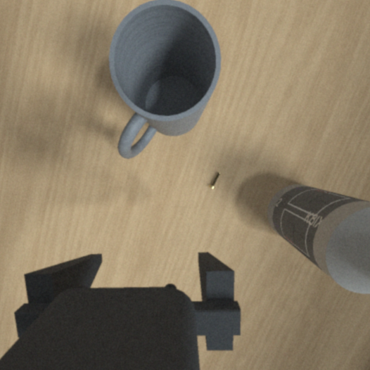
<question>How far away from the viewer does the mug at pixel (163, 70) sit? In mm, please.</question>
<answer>205 mm</answer>
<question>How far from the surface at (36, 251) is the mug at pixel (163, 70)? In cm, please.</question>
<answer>26.8 cm</answer>
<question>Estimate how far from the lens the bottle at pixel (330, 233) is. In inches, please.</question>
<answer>5.9 in</answer>
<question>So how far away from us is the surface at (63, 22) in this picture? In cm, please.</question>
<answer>21.7 cm</answer>
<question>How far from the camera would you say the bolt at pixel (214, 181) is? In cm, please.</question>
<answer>24.1 cm</answer>
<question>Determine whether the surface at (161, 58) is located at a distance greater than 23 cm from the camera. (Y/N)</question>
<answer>N</answer>
